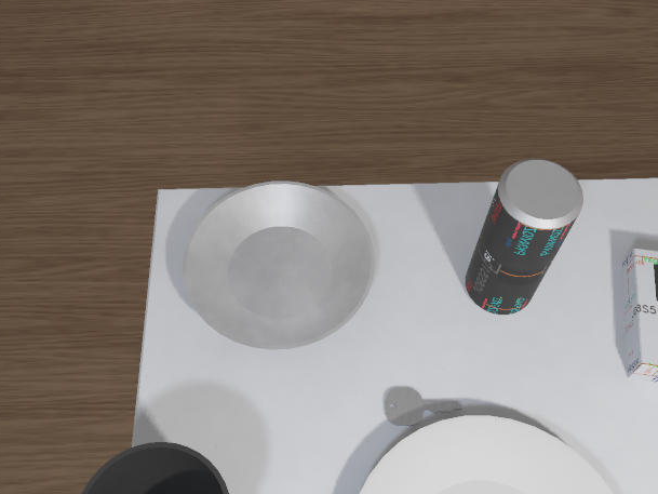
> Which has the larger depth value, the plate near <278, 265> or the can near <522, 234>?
The plate.
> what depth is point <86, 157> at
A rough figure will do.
156cm.
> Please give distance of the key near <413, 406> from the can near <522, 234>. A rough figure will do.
15cm.
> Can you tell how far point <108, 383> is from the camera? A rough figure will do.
131cm.
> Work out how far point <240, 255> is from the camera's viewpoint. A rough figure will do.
58cm.
